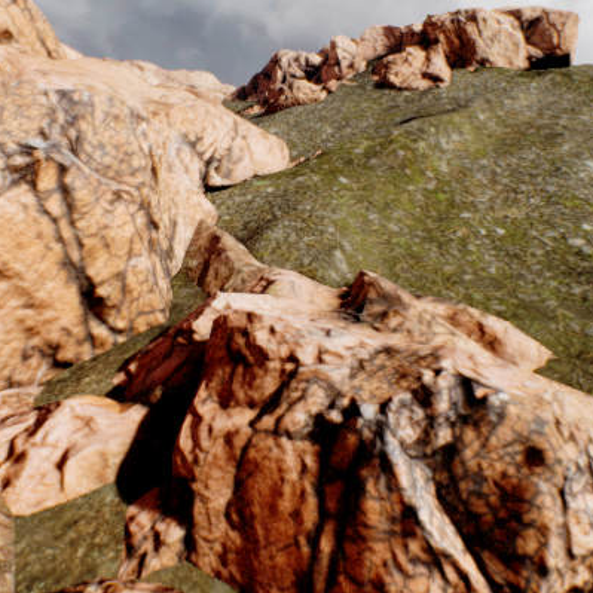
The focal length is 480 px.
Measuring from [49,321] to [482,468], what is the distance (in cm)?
2074

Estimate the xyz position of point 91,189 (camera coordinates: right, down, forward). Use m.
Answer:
(-10.87, -5.69, 23.96)

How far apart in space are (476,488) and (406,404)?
282 centimetres

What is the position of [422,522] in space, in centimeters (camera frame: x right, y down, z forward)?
(335, 594, 1415)

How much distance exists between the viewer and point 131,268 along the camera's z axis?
2738 cm

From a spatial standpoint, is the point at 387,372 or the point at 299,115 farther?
the point at 299,115

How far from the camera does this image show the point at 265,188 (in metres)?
44.6

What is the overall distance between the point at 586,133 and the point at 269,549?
209 feet

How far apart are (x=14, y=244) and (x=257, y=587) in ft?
57.3

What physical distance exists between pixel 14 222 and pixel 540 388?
74.7 feet

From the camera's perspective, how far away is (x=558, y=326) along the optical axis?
3058cm

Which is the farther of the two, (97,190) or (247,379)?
(97,190)

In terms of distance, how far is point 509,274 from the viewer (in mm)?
36769

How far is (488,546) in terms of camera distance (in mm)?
14124

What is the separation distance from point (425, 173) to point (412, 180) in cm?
236

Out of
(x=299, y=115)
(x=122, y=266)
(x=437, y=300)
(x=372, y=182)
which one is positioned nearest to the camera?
(x=122, y=266)

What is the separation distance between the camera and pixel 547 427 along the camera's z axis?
14780 millimetres

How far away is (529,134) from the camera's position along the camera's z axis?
2343 inches

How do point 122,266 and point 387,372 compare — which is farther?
point 122,266

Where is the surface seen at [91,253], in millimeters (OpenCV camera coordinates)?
(-11061, -2392, 24873)

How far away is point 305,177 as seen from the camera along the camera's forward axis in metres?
45.2

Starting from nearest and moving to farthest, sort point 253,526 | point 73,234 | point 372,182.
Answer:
1. point 253,526
2. point 73,234
3. point 372,182

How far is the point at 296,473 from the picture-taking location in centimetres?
1592
